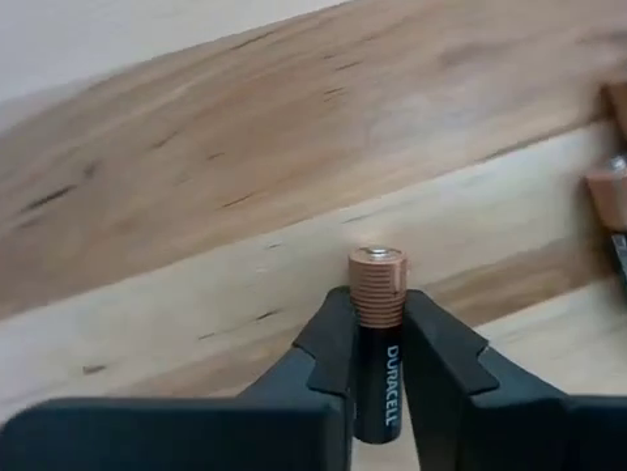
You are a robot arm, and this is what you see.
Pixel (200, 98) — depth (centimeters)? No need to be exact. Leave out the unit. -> 9
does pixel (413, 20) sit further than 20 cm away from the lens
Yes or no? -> no
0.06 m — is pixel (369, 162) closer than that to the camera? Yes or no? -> no
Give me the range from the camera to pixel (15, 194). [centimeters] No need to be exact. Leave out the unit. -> 9
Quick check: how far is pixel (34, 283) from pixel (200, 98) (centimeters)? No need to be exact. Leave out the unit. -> 5
